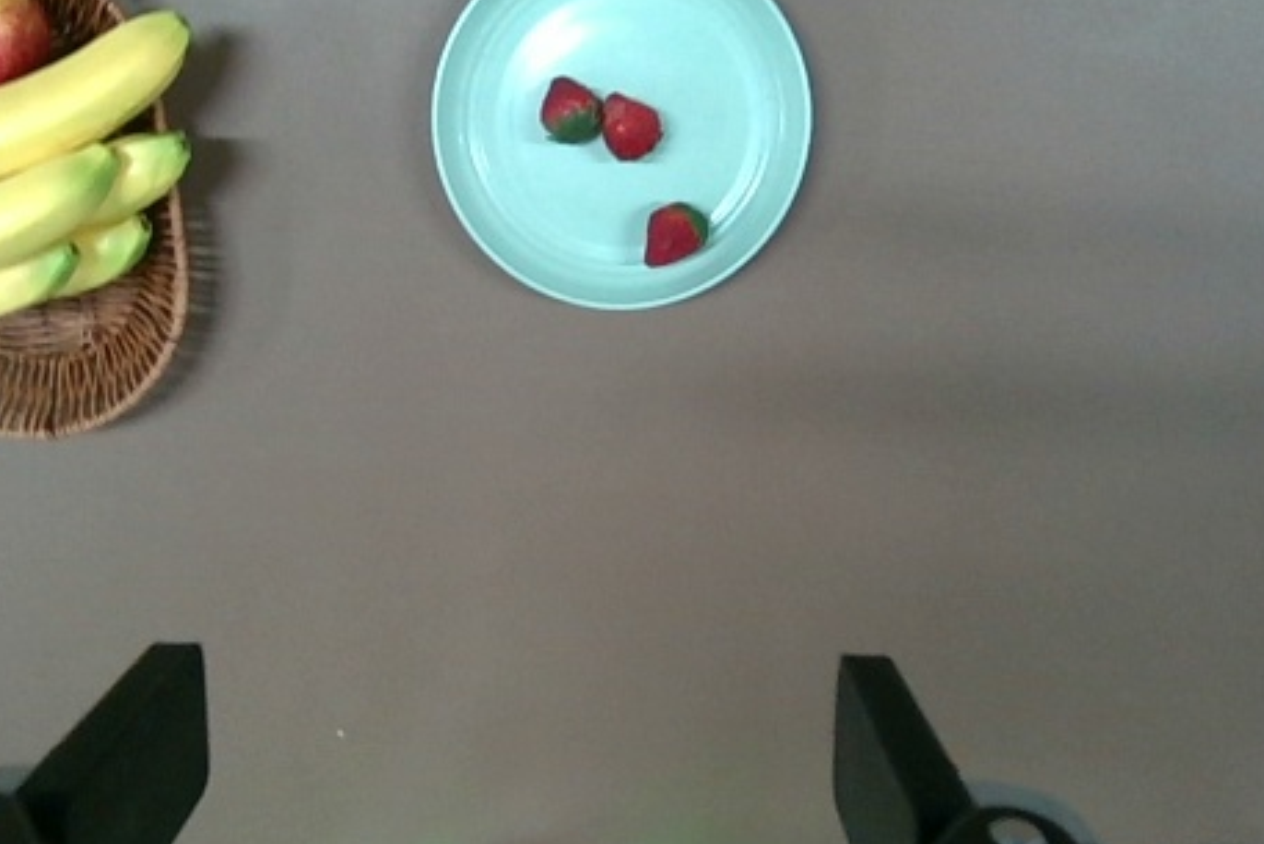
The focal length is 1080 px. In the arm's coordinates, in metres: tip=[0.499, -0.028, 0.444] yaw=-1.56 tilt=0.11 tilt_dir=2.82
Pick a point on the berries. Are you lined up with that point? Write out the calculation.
Berries: at (571, 109)
Spot straight below the gripper: (599, 270)
Gap right in the picture ≈ -0.013 m
Gap up in the picture ≈ 0.088 m
Picture right, in the arm's axes = (cos(yaw), sin(yaw)) = (cos(-1.56), sin(-1.56)) = (0.011, -1.000)
Picture up, in the arm's axes = (-sin(yaw), cos(yaw)) = (1.000, 0.011)
Move = gap right × picture right + gap up × picture up = -0.013 × (0.011, -1.000) + 0.088 × (1.000, 0.011) = (0.088, 0.014) m
Goal = tip + move = (0.499, -0.028) + (0.088, 0.014) = (0.587, -0.014) m
Length of the move = √(0.088² + 0.014²) = 0.089 m
Lined up (within 0.02 m)? 0.089 ≥ 0.02, so no
